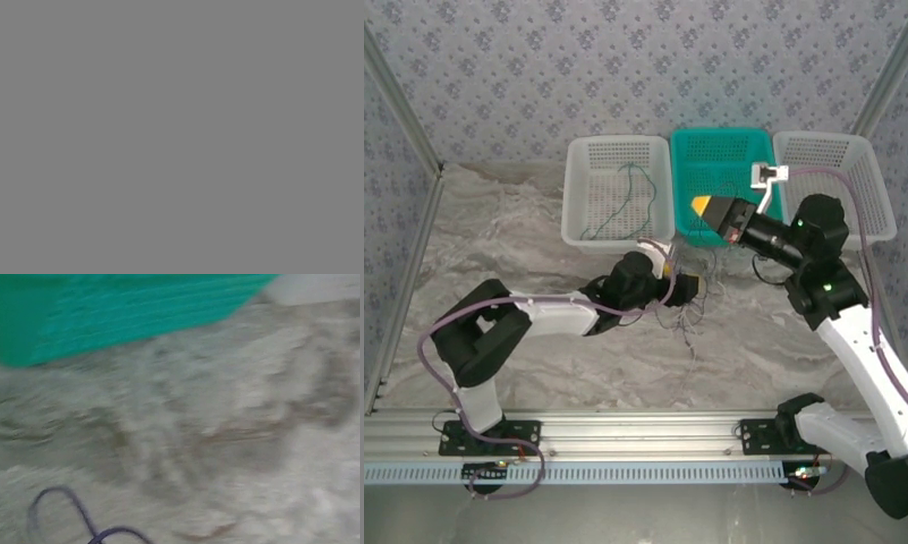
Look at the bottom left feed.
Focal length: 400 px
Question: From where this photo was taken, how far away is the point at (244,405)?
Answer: 29.3 centimeters

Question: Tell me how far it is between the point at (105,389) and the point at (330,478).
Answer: 17.0 centimeters

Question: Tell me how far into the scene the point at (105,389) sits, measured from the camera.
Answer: 25.1 centimeters

